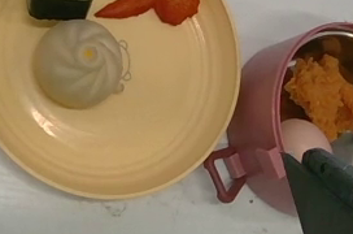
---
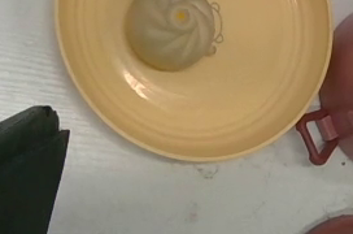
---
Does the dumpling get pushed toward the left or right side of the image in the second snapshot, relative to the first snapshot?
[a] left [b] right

b

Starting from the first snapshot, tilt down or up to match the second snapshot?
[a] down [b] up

a

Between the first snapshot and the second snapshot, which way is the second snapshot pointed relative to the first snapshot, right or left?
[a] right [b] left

b

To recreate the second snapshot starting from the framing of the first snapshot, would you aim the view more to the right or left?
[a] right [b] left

b

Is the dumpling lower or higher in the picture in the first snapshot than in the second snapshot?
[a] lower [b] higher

a

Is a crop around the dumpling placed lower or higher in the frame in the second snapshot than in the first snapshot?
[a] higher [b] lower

a

